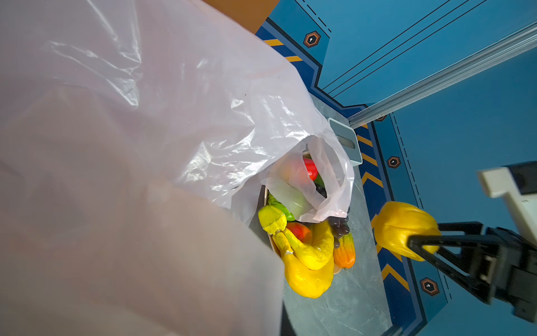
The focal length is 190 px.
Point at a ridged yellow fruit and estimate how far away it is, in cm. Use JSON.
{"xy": [401, 221], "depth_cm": 25.4}
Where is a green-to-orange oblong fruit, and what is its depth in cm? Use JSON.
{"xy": [344, 253], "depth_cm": 37.1}
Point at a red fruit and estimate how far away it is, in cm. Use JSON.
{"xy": [299, 228], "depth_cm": 32.8}
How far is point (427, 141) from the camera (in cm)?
66.1
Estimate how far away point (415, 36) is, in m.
0.523
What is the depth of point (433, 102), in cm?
66.7
